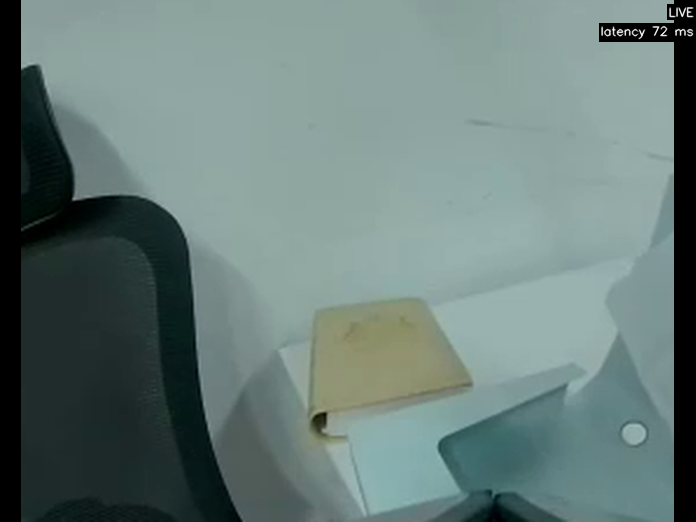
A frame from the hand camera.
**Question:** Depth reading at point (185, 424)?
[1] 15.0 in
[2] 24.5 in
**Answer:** 1

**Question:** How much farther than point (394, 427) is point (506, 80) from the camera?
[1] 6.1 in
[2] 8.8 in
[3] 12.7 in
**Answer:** 3

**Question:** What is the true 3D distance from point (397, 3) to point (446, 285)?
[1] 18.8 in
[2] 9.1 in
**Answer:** 1

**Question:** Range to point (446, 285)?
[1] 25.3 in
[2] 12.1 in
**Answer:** 1

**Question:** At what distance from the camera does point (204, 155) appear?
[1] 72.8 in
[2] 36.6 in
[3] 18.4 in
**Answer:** 3

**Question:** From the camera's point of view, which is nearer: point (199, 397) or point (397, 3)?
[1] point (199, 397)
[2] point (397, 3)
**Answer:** 1

